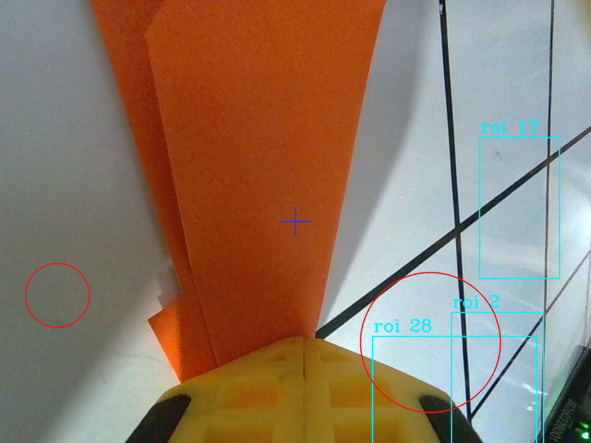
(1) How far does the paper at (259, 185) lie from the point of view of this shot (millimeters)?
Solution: 81 mm.
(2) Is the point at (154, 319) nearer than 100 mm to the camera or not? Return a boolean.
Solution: True
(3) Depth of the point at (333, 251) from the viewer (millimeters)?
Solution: 99 mm.
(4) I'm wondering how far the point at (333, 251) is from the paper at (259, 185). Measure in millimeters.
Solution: 30 mm.
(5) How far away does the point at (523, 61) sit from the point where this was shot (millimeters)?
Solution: 160 mm.
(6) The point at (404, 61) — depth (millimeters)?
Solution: 107 mm.
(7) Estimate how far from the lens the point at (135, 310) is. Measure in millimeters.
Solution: 68 mm.
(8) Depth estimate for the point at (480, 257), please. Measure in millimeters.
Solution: 159 mm.
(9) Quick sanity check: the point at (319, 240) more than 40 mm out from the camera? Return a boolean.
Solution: True
